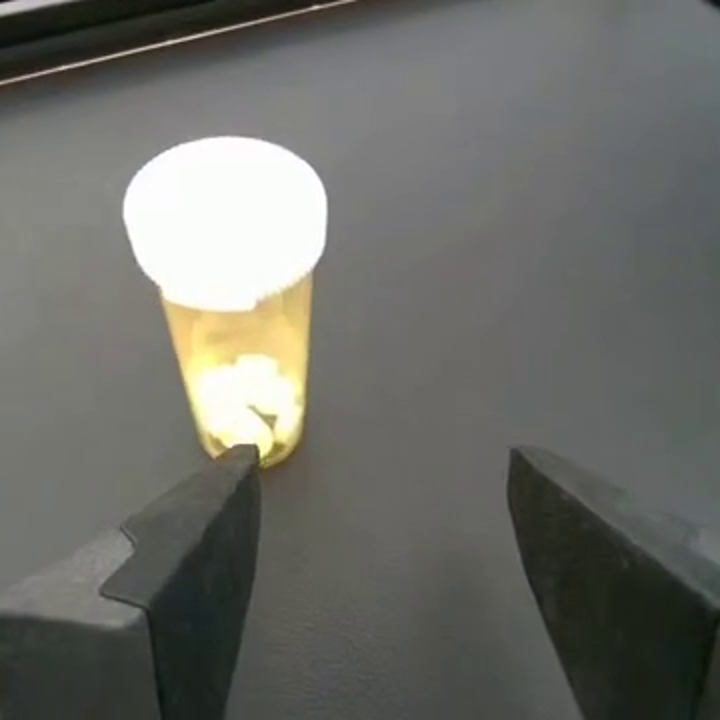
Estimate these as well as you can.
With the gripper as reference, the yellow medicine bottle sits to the left.
